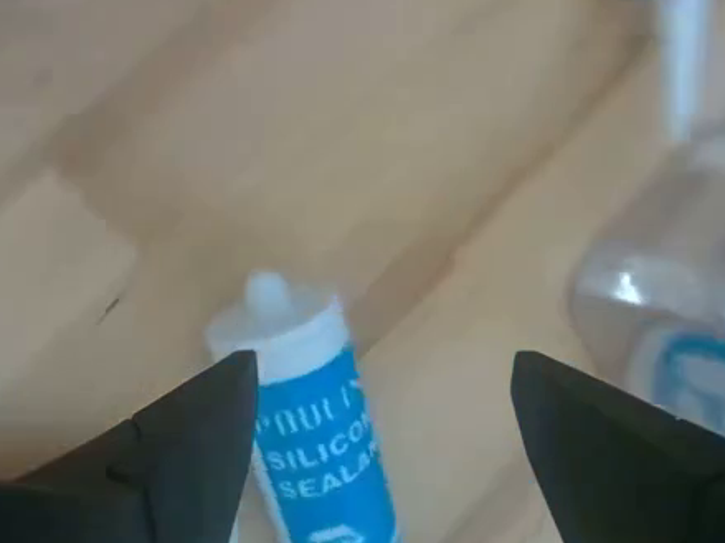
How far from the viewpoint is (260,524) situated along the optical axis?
0.224 m

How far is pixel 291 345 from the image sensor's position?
0.164 m

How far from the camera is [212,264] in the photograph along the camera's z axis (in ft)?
0.643

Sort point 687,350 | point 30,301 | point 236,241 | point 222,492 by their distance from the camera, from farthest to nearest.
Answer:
point 687,350, point 236,241, point 30,301, point 222,492

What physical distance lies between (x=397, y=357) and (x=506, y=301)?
6.3 cm

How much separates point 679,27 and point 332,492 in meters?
0.241

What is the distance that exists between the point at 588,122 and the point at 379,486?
0.195 meters

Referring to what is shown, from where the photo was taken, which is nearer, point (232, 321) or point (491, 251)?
point (232, 321)

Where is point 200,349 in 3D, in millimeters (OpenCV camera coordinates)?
(-61, 29, 199)

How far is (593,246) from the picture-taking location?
0.920ft

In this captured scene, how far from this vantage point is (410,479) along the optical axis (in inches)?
10.08

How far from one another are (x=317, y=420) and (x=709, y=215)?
0.271 meters

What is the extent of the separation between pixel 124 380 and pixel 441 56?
17.7cm

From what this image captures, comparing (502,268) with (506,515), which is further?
(506,515)

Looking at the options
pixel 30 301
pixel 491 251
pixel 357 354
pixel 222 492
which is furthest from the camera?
pixel 491 251

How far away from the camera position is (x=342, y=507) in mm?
183

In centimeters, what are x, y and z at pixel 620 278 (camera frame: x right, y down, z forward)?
(13.8, 0.4, 29.4)

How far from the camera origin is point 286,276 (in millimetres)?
210

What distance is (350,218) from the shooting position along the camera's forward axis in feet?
0.714

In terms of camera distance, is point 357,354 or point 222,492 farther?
point 357,354

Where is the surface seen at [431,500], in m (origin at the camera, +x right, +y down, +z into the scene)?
(0.034, 0.114, 0.264)

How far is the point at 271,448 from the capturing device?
17.5 centimetres

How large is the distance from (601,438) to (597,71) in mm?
231
